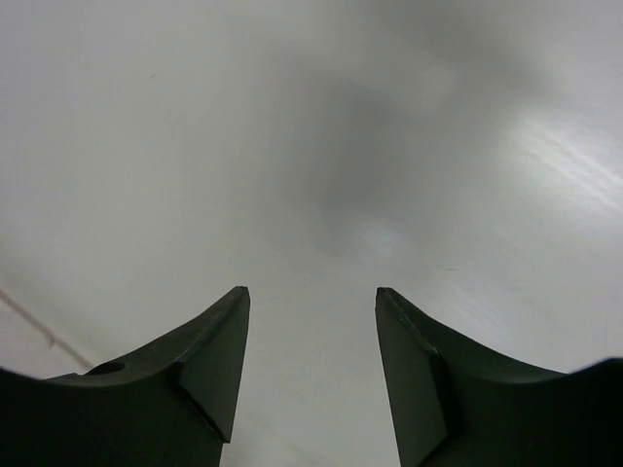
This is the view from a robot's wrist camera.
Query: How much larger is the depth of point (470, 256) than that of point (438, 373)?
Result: Point (470, 256) is more remote from the camera than point (438, 373) by 0.151 metres.
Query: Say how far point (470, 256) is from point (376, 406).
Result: The straight-line distance between point (470, 256) and point (376, 406) is 0.146 metres.
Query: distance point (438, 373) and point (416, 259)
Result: A straight line from point (438, 373) to point (416, 259) would be 0.169 metres long.
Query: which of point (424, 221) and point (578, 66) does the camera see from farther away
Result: As for point (424, 221) and point (578, 66), the farther away is point (424, 221).
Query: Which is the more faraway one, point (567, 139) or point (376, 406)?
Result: In terms of distance to the camera, between point (567, 139) and point (376, 406) the larger belongs to point (376, 406).
